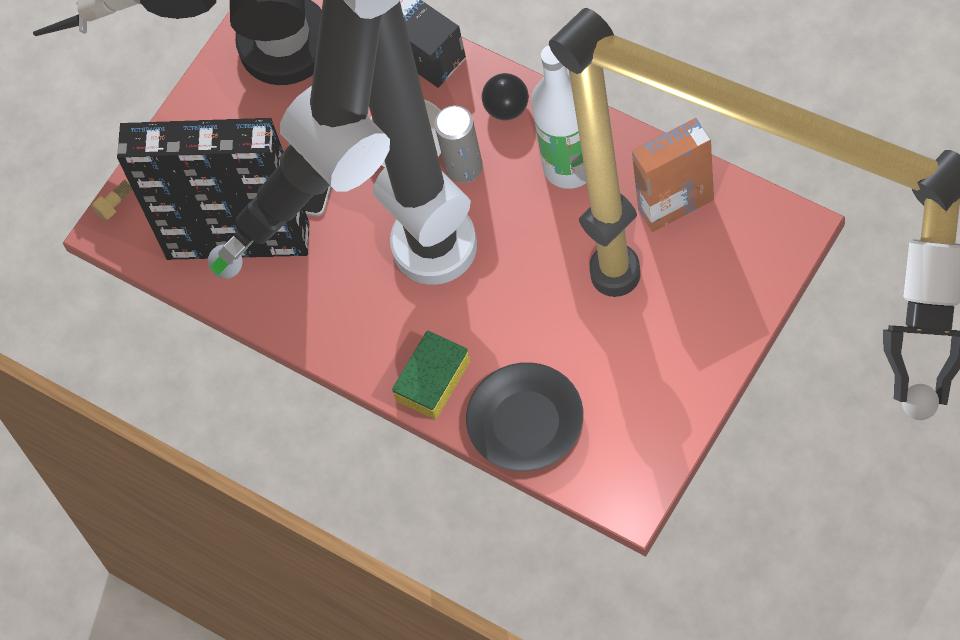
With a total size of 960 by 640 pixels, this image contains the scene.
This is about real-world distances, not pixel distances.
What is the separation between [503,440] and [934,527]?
1077mm

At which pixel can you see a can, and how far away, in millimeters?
[458,144], 3518 millimeters

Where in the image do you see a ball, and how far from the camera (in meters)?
(921, 402), 2.999 meters

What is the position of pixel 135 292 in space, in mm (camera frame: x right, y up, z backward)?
(-611, 49, -4574)

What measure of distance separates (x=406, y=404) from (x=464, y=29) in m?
1.413

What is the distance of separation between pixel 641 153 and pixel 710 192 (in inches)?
6.70

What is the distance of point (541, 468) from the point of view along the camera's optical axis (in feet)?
11.168

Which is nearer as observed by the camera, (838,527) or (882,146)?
(882,146)

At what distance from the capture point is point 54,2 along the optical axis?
4.853 meters

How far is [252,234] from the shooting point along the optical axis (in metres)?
3.119

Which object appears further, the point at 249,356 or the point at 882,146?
the point at 249,356

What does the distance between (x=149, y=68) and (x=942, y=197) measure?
216.0 centimetres

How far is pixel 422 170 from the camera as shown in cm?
332.0

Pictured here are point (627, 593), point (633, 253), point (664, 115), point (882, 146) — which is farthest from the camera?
point (664, 115)

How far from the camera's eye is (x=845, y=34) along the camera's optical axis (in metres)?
4.642

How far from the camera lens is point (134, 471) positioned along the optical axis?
11.628ft

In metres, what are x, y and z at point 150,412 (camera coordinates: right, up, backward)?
(-0.572, -0.160, -4.472)

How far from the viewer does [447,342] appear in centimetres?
347.7

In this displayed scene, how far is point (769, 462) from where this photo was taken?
431.1 cm
